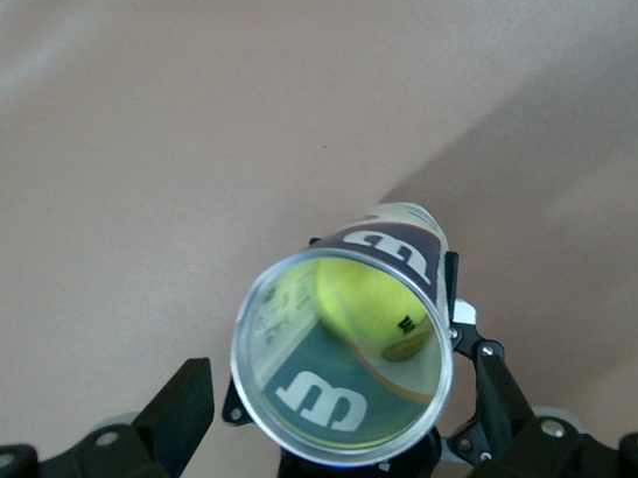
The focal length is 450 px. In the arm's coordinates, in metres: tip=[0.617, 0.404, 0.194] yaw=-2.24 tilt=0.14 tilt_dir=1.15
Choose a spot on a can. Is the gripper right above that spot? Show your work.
Can: pixel (334, 402)
Spot straight below the gripper: (367, 308)
Error right in the image ≈ -0.009 m
Error up in the image ≈ -0.025 m
Image right, in the arm's axes = (cos(yaw), sin(yaw)) = (cos(-2.24), sin(-2.24)) = (-0.620, -0.784)
Image up, in the arm's axes = (-sin(yaw), cos(yaw)) = (0.784, -0.620)
Move = error right × image right + error up × image up = -0.009 × (-0.620, -0.784) + (-0.025) × (0.784, -0.620) = (-0.014, 0.023) m
New position = tip + move = (0.617, 0.404) + (-0.014, 0.023) = (0.603, 0.427) m
Distance to move = √((-0.014)² + 0.023²) = 0.027 m
Lined up (within 0.02 m)? 0.027 ≥ 0.02, so no
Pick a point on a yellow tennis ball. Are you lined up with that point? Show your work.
Yellow tennis ball: pixel (366, 297)
Spot straight below the gripper: (367, 308)
Error right in the image ≈ -0.001 m
Error up in the image ≈ 0.006 m
Image right, in the arm's axes = (cos(yaw), sin(yaw)) = (cos(-2.24), sin(-2.24)) = (-0.620, -0.784)
Image up, in the arm's axes = (-sin(yaw), cos(yaw)) = (0.784, -0.620)
Move = error right × image right + error up × image up = -0.001 × (-0.620, -0.784) + 0.006 × (0.784, -0.620) = (0.005, -0.003) m
New position = tip + move = (0.617, 0.404) + (0.005, -0.003) = (0.622, 0.401) m
Distance to move = √(0.005² + (-0.003)²) = 0.006 m
Lined up (within 0.02 m)? 0.006 < 0.02, so yes
